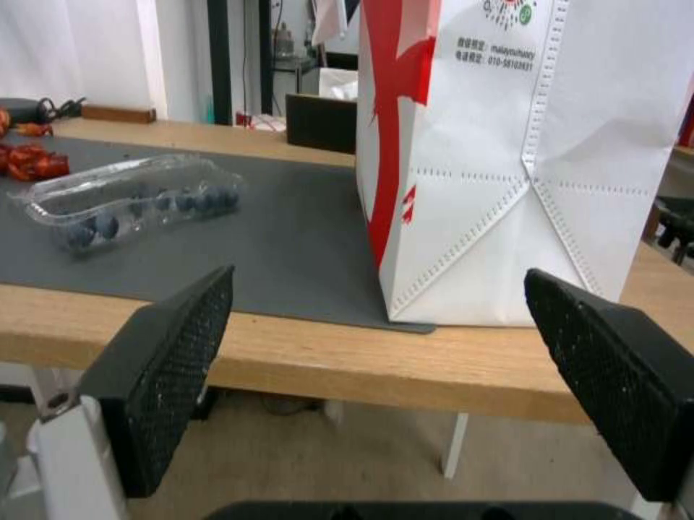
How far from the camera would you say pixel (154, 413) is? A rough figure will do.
74 mm

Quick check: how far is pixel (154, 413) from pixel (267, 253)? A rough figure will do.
301 mm

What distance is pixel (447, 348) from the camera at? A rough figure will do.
271 mm

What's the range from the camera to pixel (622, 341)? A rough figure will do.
81 mm

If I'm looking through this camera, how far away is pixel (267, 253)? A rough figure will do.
370 mm

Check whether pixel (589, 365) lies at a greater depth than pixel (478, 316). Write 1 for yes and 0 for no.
0

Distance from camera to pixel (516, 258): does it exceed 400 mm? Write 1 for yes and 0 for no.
0

